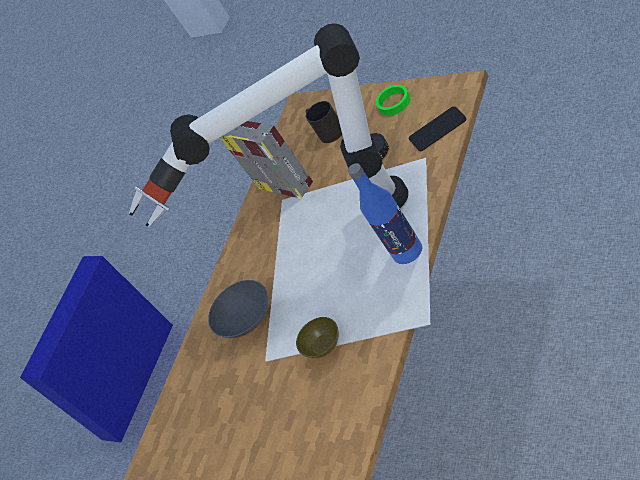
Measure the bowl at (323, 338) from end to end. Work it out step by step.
Physical size ~ 9.5 cm
Edges: (297, 338), (338, 338)
Apparent size = 338 - 297 = 41 px
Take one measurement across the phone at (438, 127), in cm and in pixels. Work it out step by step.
Physical size ~ 14.5 cm
Edges: (414, 144), (460, 112)
Apparent size = sqrt((460 - 414)**2 + (144 - 112)**2) = 56 px
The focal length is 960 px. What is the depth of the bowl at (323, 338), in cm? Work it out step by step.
Distance = focal length * physical size / apparent size = 960 * 9.5 / 41 = 222.4 cm
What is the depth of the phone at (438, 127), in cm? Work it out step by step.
Distance = focal length * physical size / apparent size = 960 * 14.5 / 56 = 248.6 cm
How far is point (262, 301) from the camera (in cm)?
235.6
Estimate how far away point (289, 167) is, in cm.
247.7
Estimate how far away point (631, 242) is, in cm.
305.1
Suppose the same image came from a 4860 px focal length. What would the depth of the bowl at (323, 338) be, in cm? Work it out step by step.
Distance = focal length * physical size / apparent size = 4860 * 9.5 / 41 = 1126.1 cm
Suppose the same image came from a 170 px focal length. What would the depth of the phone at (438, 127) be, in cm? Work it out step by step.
Distance = focal length * physical size / apparent size = 170 * 14.5 / 56 = 44.0 cm
